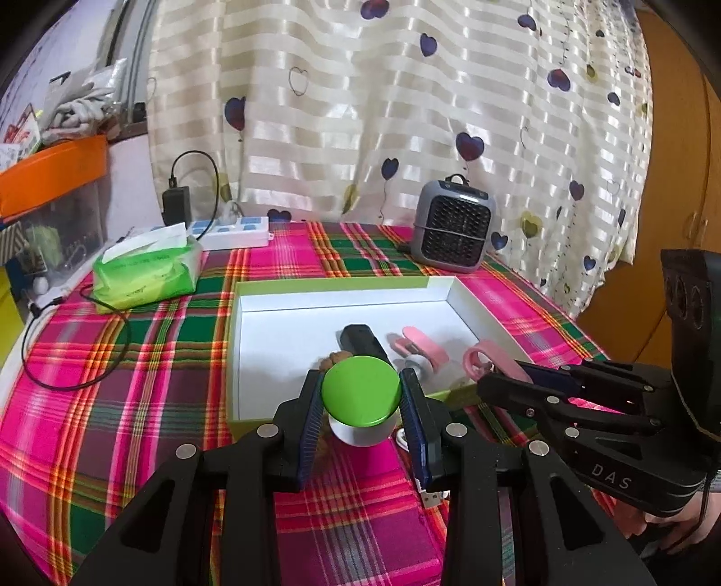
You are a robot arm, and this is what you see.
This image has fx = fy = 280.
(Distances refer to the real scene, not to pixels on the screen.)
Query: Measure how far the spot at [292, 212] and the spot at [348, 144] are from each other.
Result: approx. 16.3 centimetres
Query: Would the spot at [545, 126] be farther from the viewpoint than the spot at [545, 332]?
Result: yes
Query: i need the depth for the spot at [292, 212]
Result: approx. 49.1 centimetres
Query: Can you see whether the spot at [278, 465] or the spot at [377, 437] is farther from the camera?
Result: the spot at [377, 437]
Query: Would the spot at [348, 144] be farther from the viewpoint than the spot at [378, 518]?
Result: yes
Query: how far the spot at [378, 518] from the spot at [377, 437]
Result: approx. 6.5 centimetres
